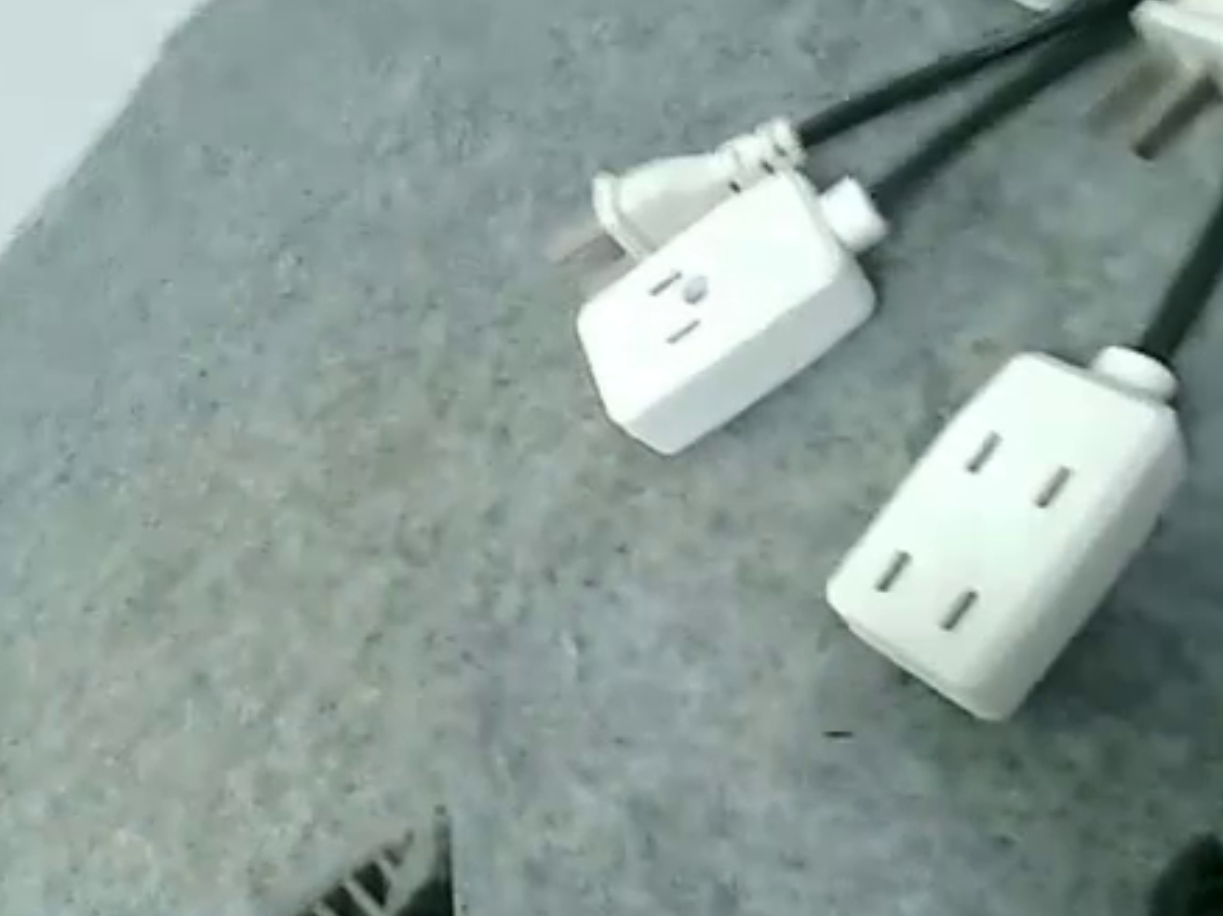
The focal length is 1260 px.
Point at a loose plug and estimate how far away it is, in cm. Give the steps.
Position in the image: (665, 196)
Edges: (553, 256), (785, 120)
Apparent size = √((785 − 553)² + (256 − 120)²) = 269 px
True size ≈ 5.1 cm
Distance from the camera = focal length × true size / apparent size = 1260 × 5.1 / 269 = 23.9 cm
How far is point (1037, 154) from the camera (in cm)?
21.1
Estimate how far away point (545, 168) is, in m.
0.284
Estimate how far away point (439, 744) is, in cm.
25.2
